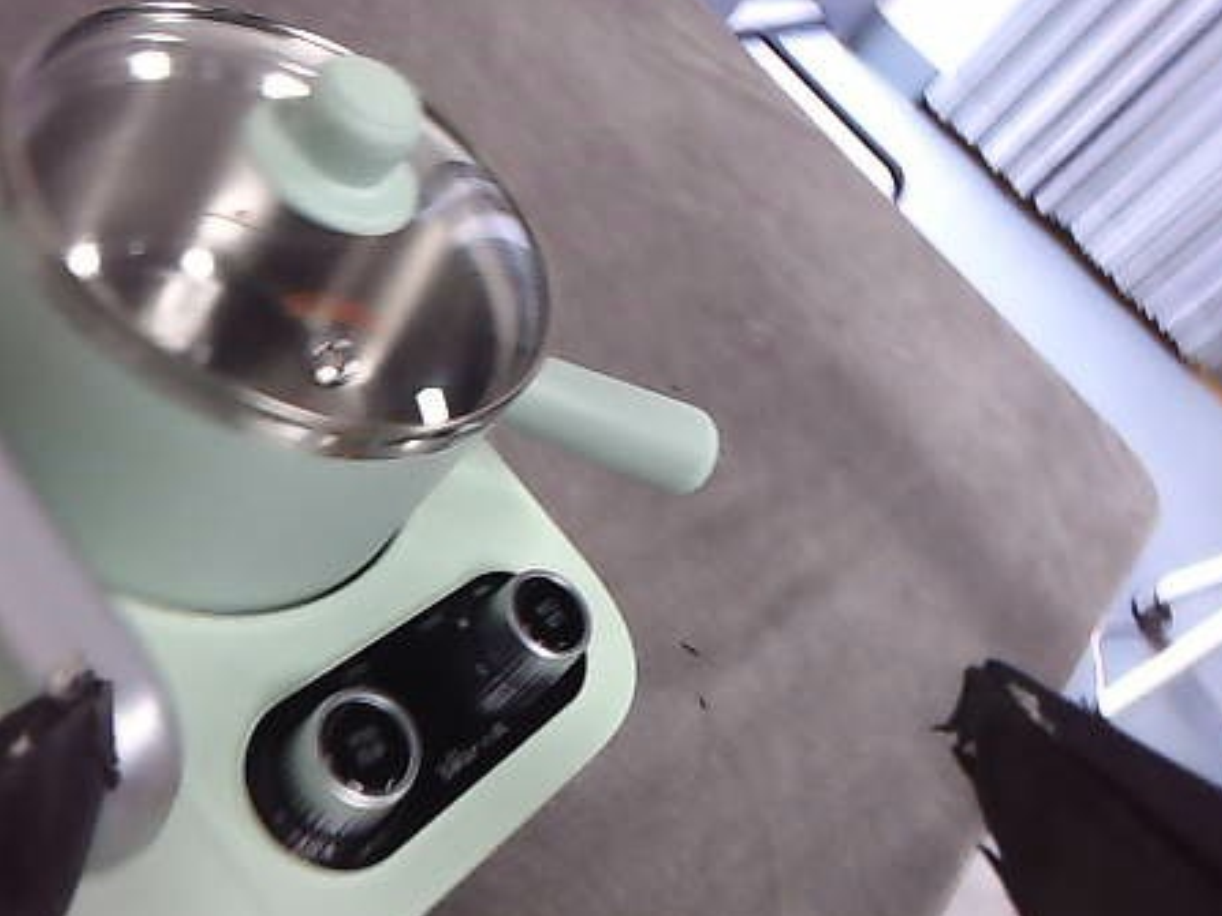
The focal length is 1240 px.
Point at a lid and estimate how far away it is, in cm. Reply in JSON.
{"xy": [250, 209], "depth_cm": 31.8}
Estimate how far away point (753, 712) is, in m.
0.525
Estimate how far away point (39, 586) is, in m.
0.255
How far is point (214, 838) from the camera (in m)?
0.283
